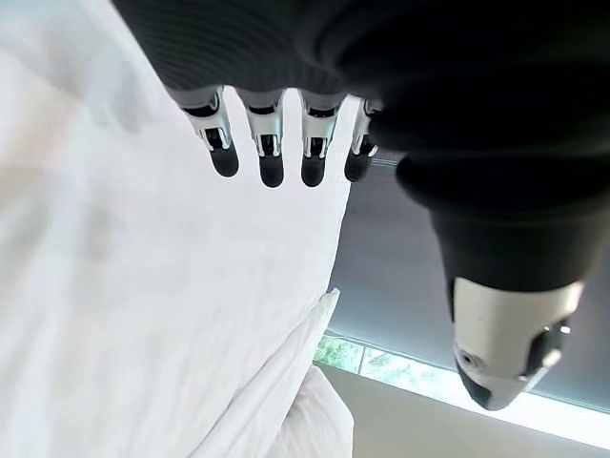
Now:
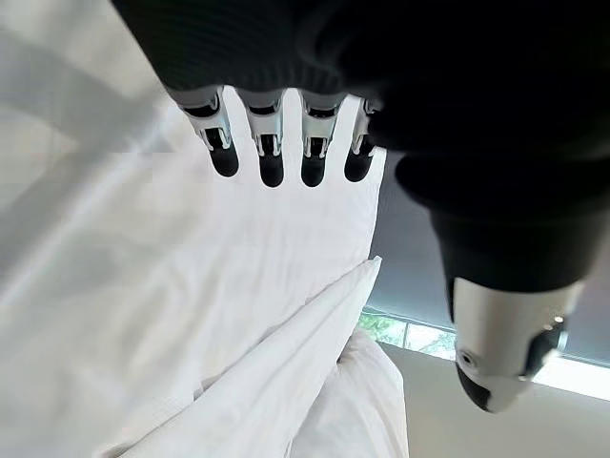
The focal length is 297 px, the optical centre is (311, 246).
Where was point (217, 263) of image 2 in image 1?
out of view
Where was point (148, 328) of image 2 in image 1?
out of view
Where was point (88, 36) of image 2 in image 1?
out of view
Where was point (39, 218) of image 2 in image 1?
out of view
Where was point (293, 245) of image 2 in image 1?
[201, 365]
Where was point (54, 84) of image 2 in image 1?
out of view
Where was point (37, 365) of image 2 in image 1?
out of view
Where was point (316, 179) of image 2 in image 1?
on the gripper
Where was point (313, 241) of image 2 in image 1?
[239, 334]
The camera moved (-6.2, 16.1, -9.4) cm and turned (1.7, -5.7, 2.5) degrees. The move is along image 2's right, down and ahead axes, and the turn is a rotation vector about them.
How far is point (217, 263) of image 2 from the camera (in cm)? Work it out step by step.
Match in image 1: out of view, so can't triangulate
Depth by eye ≈ 29.0 cm
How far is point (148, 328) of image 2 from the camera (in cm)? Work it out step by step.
Match in image 1: out of view, so can't triangulate
Depth by eye ≈ 22.6 cm
